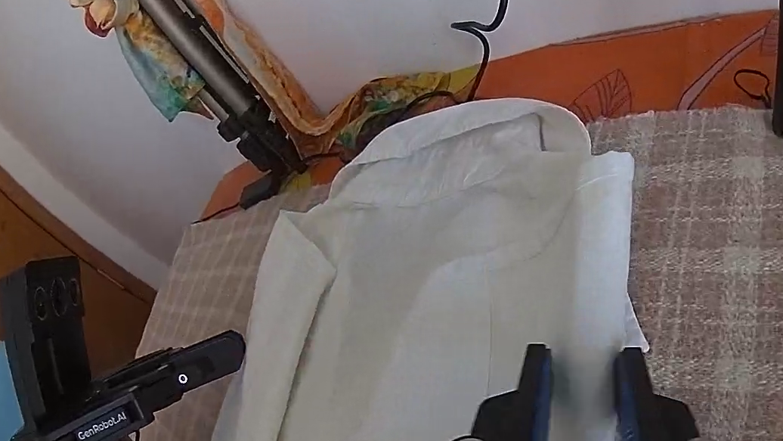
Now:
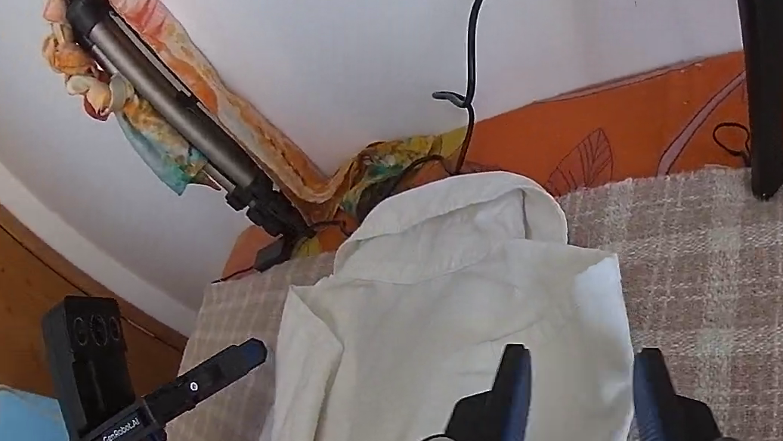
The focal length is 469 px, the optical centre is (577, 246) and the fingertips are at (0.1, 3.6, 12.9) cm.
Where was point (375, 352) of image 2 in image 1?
[372, 274]
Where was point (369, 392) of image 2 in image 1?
[364, 314]
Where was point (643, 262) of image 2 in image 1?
[666, 185]
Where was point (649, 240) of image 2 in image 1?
[672, 165]
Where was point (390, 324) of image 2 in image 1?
[390, 245]
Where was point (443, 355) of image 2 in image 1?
[449, 271]
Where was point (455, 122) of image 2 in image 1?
[467, 61]
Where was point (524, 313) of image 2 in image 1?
[540, 225]
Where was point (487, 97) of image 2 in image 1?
[505, 34]
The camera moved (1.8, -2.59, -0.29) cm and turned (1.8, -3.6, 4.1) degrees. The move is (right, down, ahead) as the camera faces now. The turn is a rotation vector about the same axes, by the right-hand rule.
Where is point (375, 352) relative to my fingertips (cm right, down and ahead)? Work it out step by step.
Same point in image 1: (372, 274)
Lens distortion: too large to triangulate
Depth ≈ 20.4 cm
Right of the camera ≈ -9.6 cm
Down from the camera ≈ 5.0 cm
Offset = (right, down, depth) - fingertips = (-9.6, 5.0, 20.4) - (0.1, 3.6, 12.9) = (-9.7, 1.4, 7.5) cm
Between the fingers? no
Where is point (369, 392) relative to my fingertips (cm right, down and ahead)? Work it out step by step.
Same point in image 1: (364, 314)
Lens distortion: too large to triangulate
Depth ≈ 19.3 cm
Right of the camera ≈ -9.5 cm
Down from the camera ≈ 6.7 cm
Offset = (right, down, depth) - fingertips = (-9.5, 6.7, 19.3) - (0.1, 3.6, 12.9) = (-9.6, 3.1, 6.4) cm
Between the fingers? no
